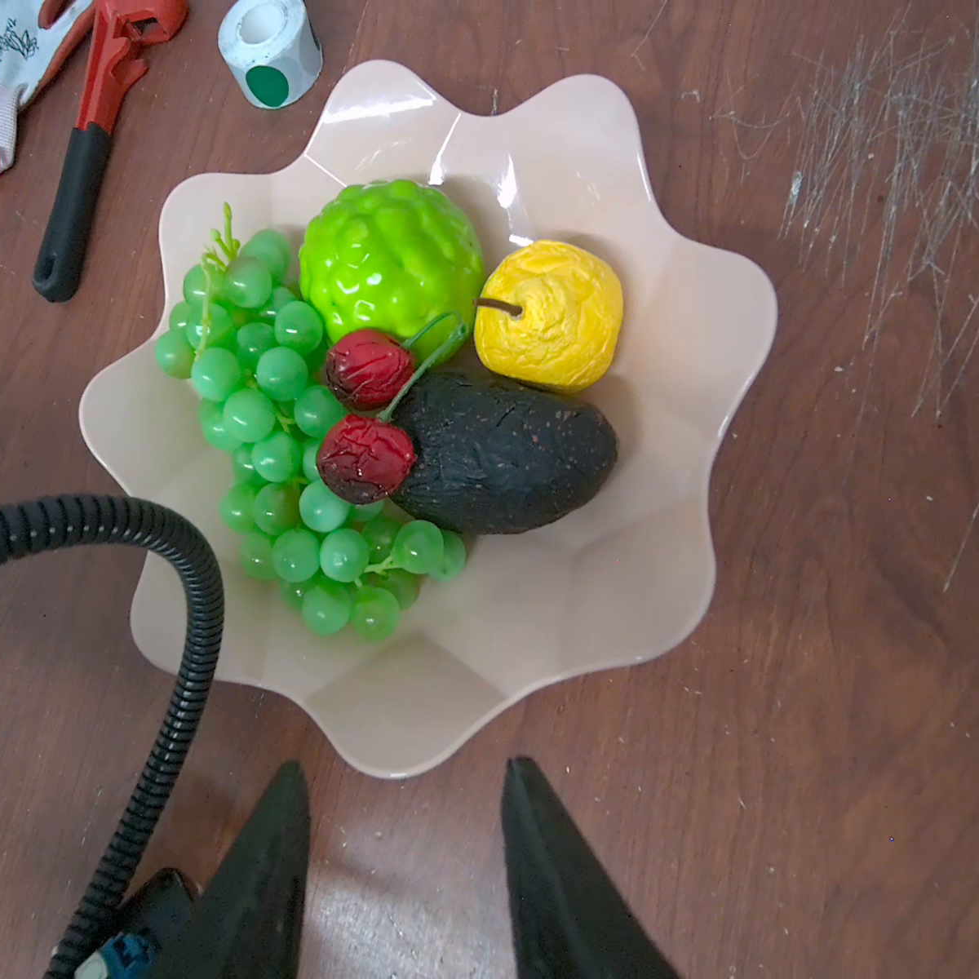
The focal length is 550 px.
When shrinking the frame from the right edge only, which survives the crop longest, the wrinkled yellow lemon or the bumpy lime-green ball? the bumpy lime-green ball
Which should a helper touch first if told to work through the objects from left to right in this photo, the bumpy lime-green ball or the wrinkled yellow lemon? the bumpy lime-green ball
